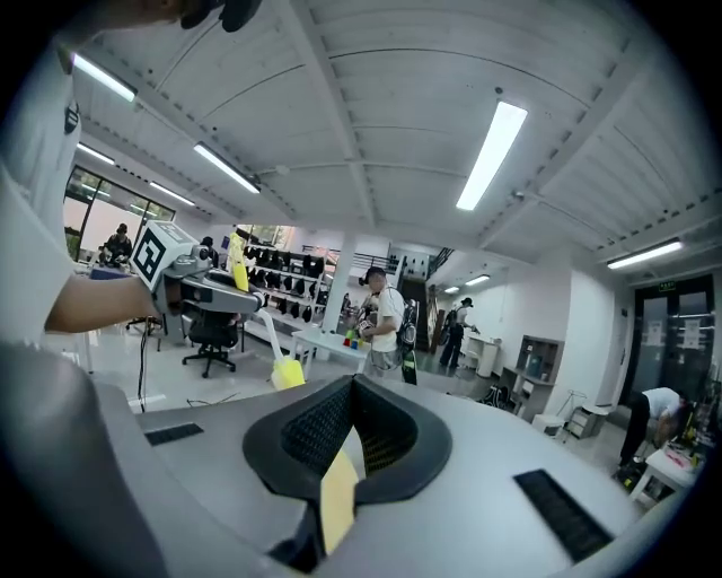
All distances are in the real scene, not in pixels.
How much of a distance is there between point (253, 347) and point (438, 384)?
3.435m

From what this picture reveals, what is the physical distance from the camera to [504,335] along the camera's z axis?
2939 millimetres

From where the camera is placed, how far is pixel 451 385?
8.838 ft

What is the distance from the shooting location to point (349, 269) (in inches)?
128.59

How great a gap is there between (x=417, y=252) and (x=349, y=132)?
12.535 feet

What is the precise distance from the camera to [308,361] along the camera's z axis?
7.184 feet

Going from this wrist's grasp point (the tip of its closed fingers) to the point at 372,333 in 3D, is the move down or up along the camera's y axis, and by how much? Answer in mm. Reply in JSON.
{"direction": "down", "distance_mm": 333}

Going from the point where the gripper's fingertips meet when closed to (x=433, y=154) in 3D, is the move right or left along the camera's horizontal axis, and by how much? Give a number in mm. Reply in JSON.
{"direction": "right", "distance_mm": 786}

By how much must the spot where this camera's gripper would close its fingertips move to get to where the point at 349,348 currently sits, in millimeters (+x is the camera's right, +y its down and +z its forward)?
(-96, 524, 1562)

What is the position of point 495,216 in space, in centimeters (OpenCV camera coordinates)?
(199.7, -109.7, 199.5)

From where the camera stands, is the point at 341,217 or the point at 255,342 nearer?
the point at 255,342

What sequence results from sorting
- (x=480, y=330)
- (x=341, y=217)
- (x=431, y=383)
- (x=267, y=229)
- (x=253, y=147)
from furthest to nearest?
(x=267, y=229), (x=480, y=330), (x=341, y=217), (x=431, y=383), (x=253, y=147)

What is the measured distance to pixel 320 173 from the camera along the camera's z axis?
85.34 inches

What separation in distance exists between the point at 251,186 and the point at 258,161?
0.396 meters

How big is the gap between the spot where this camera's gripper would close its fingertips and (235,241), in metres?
0.223

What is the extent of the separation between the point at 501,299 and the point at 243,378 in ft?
16.781

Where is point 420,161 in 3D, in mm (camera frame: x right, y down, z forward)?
(683, -1451, 1595)

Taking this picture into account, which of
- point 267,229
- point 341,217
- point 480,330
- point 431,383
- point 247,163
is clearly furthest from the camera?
point 267,229

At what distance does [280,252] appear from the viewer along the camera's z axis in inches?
117.25

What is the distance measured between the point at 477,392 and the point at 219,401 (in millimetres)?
3768

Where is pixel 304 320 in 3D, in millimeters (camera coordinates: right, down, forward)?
(-923, 485, 2752)

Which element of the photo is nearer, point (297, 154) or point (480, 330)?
point (297, 154)

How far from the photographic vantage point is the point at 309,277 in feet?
9.088

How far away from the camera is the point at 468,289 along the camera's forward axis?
4.720 m

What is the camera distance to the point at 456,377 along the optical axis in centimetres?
280.2

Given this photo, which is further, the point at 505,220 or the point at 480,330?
the point at 480,330

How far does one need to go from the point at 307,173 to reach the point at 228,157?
1257mm
